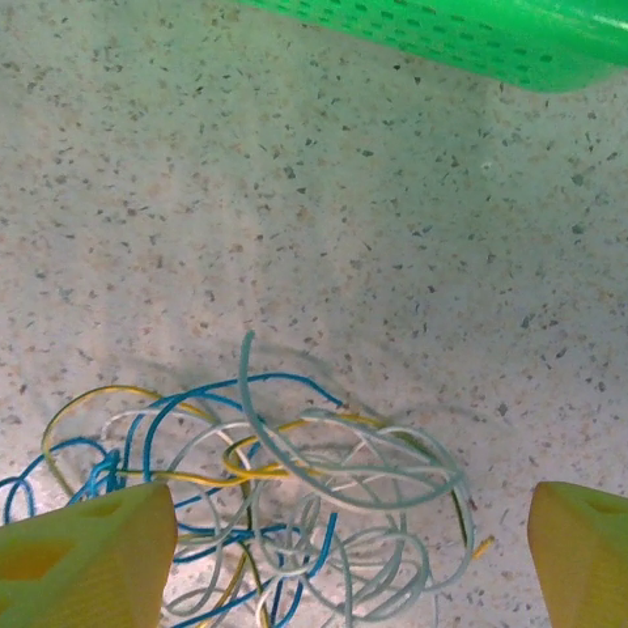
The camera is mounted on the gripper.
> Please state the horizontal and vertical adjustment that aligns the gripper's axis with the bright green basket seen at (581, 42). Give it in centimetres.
4.0 centimeters right / 7.6 centimeters up
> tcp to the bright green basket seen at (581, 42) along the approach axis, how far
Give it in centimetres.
3.2 centimeters
